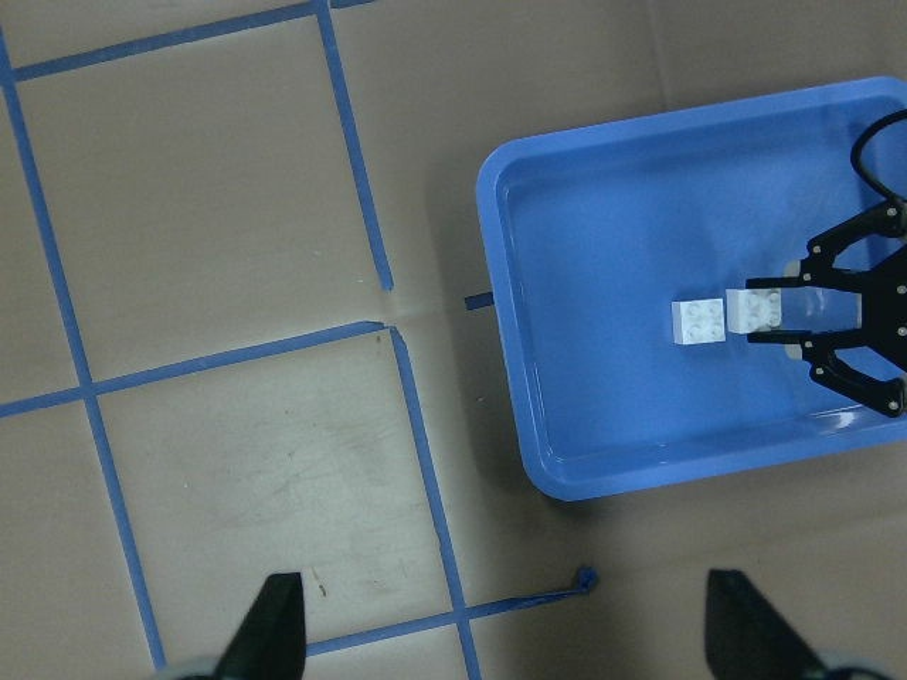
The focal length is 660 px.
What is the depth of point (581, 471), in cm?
49.6
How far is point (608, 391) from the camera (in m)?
0.509
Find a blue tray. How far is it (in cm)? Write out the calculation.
Position in the image: (612, 220)
Endpoints: (686, 111), (748, 468)
Size in pixels = sqrt((748 - 686)**2 + (468 - 111)**2) = 362 px
Actual size ~ 26.4 cm
Depth = focal length * actual size / size in pixels = 660 * 26.4 / 362 = 48.1 cm
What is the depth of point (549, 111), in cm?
49.5
